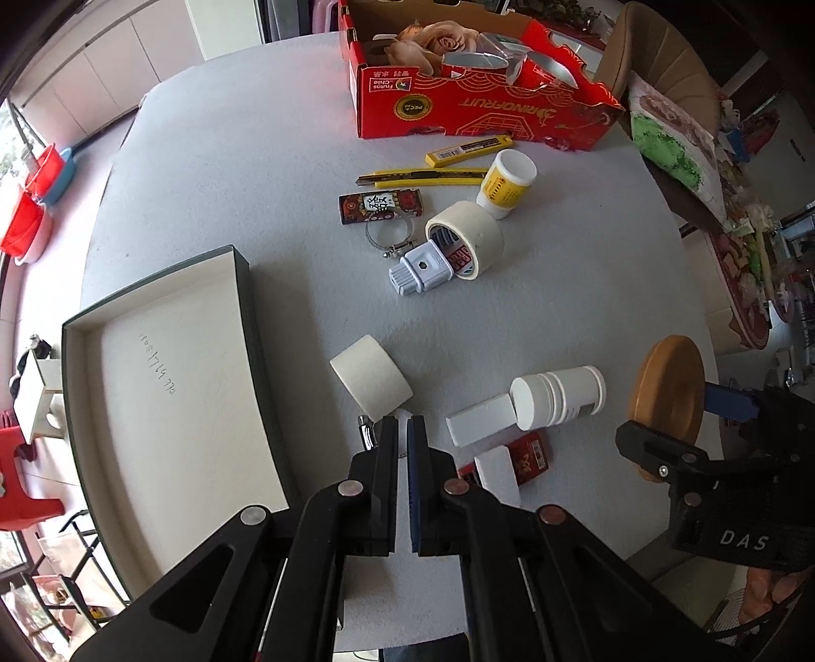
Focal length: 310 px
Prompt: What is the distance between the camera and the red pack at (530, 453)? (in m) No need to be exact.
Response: about 0.21 m

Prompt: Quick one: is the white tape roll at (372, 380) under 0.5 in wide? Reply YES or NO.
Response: NO

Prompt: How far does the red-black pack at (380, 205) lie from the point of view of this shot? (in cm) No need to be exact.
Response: about 22 cm

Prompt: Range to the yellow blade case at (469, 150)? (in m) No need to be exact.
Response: about 0.24 m

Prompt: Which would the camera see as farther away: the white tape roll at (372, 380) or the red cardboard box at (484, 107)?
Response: the red cardboard box

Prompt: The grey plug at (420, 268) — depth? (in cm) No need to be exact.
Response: about 21 cm

